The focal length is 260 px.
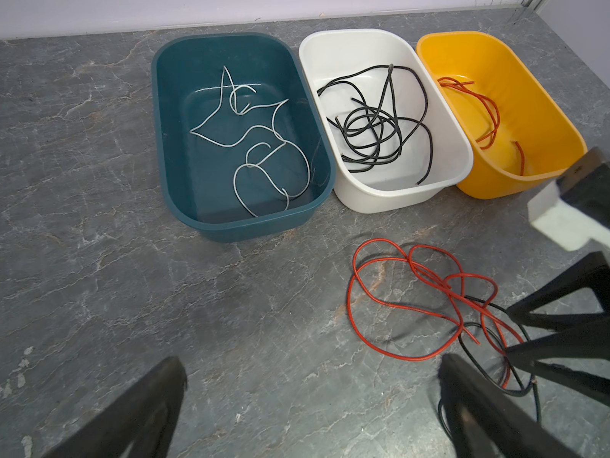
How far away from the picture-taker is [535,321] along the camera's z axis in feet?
0.710

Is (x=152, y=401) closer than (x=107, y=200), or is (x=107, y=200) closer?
(x=152, y=401)

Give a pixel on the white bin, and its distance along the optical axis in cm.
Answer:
(383, 199), 26.4 cm

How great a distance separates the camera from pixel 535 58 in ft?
1.648

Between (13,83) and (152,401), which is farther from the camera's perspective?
(13,83)

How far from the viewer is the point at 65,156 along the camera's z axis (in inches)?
11.88

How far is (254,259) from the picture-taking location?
282mm

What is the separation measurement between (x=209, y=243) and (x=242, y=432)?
16.8cm

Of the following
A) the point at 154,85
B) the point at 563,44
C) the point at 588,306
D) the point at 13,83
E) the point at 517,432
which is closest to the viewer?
the point at 517,432

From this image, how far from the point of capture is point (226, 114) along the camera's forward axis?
0.346 meters

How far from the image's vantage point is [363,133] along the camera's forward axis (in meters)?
0.367

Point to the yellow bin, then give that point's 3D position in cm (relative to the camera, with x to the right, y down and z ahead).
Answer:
(491, 190), at (23.0, -4.5, 31.6)

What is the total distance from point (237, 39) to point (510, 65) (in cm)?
39.9

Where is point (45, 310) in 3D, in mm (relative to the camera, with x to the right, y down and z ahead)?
(-241, 71, 241)

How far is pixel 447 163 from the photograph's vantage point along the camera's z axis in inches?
12.33

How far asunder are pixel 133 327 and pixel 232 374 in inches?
4.04

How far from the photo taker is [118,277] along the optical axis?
0.259 m

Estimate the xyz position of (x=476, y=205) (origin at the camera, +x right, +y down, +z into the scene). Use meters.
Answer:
(0.232, -0.030, 0.346)

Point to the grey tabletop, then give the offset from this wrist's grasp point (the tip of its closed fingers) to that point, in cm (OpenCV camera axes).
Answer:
(94, 297), offset (-20.2, 1.1, 15.5)

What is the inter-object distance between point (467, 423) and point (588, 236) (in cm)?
13.5
